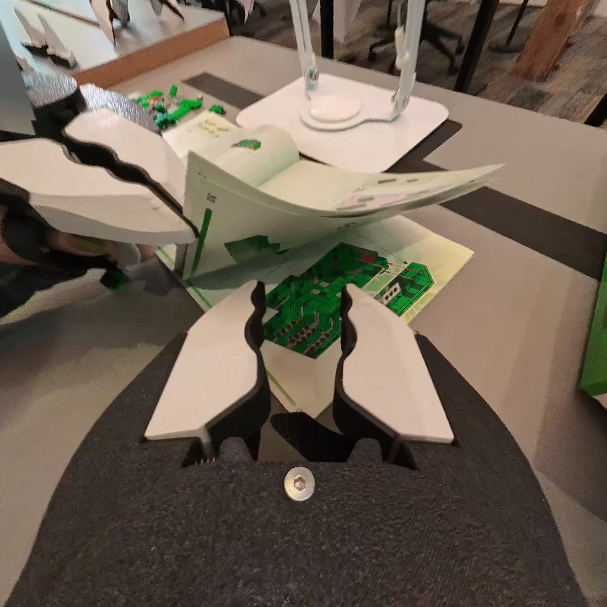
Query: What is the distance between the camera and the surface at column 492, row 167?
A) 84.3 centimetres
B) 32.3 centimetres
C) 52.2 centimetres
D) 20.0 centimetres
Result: D
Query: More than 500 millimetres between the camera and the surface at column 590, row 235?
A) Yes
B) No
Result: B
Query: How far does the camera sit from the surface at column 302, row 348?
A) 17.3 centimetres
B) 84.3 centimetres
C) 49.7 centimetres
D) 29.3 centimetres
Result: A
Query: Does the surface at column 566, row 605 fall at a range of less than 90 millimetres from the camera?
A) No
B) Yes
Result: B
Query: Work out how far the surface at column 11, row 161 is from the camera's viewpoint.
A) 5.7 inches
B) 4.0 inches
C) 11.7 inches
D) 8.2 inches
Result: B
